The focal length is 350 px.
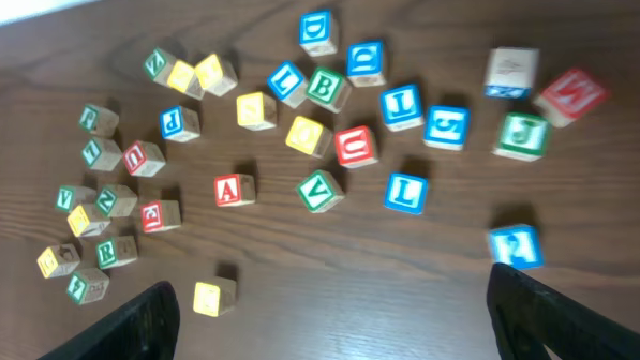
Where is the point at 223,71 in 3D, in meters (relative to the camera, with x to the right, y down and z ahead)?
(-0.103, -0.117, 0.372)

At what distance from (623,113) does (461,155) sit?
12.1 cm

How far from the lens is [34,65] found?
1.753ft

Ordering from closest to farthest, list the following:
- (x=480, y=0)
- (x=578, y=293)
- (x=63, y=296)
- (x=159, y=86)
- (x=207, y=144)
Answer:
(x=578, y=293) < (x=480, y=0) < (x=207, y=144) < (x=159, y=86) < (x=63, y=296)

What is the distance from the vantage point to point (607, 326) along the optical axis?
6.2 centimetres

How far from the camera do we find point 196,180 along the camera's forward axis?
1.331 feet

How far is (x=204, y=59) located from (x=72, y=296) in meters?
0.331

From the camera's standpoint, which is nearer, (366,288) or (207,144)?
(366,288)

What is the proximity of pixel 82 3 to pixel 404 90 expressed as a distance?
0.507 m

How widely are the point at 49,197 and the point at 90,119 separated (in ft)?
0.509

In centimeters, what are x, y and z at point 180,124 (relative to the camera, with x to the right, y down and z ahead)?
(-15.3, -6.1, 38.1)

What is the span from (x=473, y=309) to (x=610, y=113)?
19.1cm

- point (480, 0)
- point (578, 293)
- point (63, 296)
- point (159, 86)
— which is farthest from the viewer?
point (63, 296)

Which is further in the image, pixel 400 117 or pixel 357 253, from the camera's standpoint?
pixel 357 253

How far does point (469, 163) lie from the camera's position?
30.2 centimetres

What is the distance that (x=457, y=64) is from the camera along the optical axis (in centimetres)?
31.2

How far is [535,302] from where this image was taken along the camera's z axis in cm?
7.4

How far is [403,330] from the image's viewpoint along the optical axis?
0.311 metres

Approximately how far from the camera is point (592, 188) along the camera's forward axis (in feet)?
0.882

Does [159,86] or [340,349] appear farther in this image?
[159,86]

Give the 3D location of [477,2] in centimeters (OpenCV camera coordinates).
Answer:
(14.2, -16.0, 30.9)

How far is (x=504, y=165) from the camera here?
292 mm

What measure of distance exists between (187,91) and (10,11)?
0.414 meters
